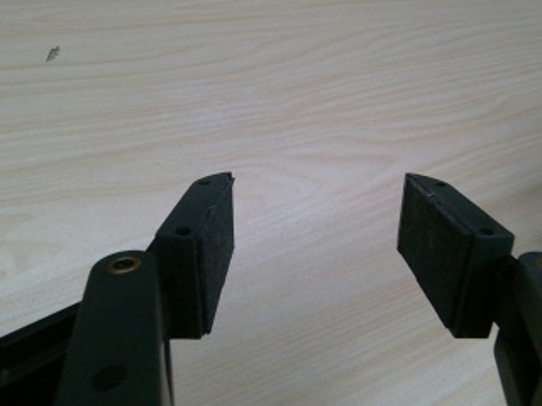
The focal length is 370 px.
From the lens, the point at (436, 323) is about 0.185 m away.
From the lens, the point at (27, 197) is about 0.195 m away.
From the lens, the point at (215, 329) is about 0.172 m away.
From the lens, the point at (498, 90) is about 0.301 m away.
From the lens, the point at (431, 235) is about 0.093 m away.
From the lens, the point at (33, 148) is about 0.211 m away.
